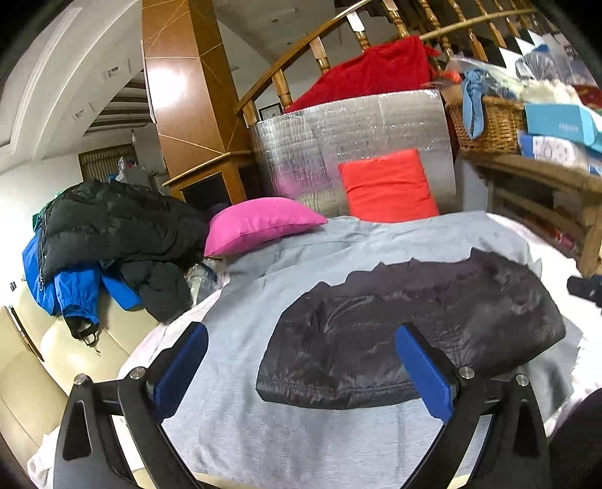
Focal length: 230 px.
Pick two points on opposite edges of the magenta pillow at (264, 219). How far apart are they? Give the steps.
True size ≈ 35.2 cm
Opposite edges: (206, 240), (304, 205)
Size in pixels = sqrt((304 - 206)^2 + (240 - 205)^2) = 104 px
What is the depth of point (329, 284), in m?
0.594
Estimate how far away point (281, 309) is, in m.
0.552
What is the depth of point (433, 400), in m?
0.065
